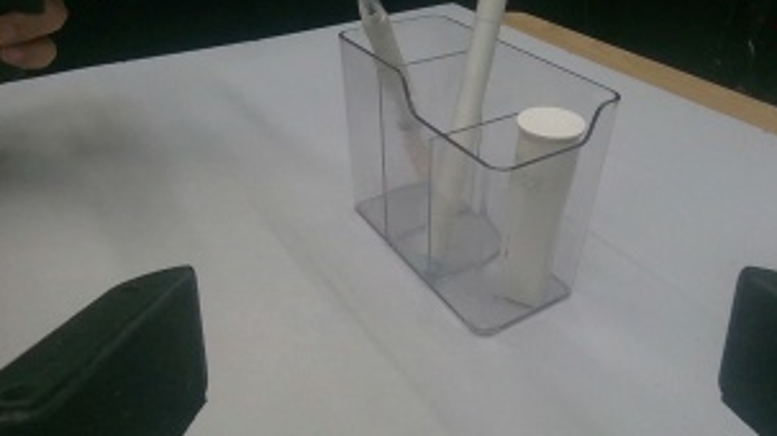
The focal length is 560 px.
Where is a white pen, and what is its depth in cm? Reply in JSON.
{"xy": [452, 167], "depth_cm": 21.6}
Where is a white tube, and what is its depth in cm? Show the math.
Location: (552, 126)
Endpoints: (510, 297), (556, 108)
Size in pixels = sqrt((556 - 510)^2 + (297 - 108)^2) = 195 px
Physical size ≈ 8.1 cm
Depth = focal length * physical size / size in pixels = 560 * 8.1 / 195 = 23.3 cm
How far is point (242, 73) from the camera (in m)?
0.497
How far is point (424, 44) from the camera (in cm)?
29.0
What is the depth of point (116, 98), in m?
0.454
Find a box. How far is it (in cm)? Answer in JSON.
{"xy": [475, 193], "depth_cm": 21.0}
